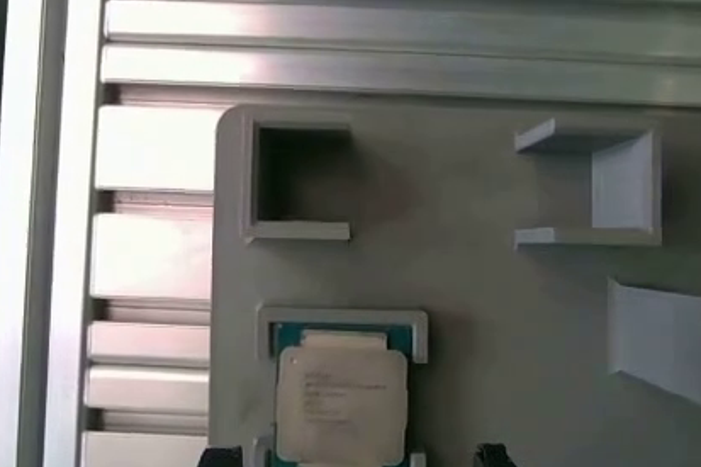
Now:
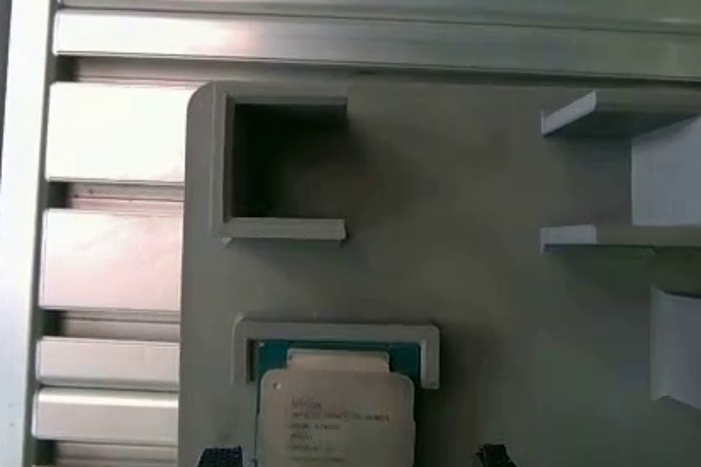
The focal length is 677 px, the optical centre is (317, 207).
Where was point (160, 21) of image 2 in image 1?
[193, 53]
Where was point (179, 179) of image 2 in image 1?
[209, 188]
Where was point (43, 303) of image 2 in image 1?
[93, 293]
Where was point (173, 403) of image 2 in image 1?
[205, 377]
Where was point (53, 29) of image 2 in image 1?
[101, 60]
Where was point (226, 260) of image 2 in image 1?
[249, 257]
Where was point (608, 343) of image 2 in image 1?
[572, 327]
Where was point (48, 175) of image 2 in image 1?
[97, 185]
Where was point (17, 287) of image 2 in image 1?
[70, 280]
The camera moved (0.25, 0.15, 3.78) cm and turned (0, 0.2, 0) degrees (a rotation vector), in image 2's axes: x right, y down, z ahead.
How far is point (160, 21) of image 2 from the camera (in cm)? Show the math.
In image 1: (193, 53)
Lens distortion: small
Without the rotation = (193, 53) rotated by (0, -0.2, 0) degrees = (191, 53)
Parallax in y = 53 − 21 = 32 px
Pixels from centre = 53 − 207 = -154 px
Depth = (focal length × move down − pixels from centre × move ahead) / parallax = (677 × 0.15 − (-154) × 3.78) / 32 = (101.55 − (-582.12)) / 32 = 683.67 / 32 = 21.4 cm
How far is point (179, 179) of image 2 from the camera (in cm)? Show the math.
In image 1: (209, 188)
Lens distortion: small
Without the rotation = (209, 188) rotated by (0, -0.2, 0) degrees = (207, 188)
Parallax in x = 207 − 179 = 28 px
Pixels from centre = 207 − 317 = -110 px
Depth = (focal length × move right − pixels from centre × move ahead) / parallax = (677 × 0.25 − (-110) × 3.78) / 28 = (169.25 − (-415.8)) / 28 = 585.05 / 28 = 20.9 cm
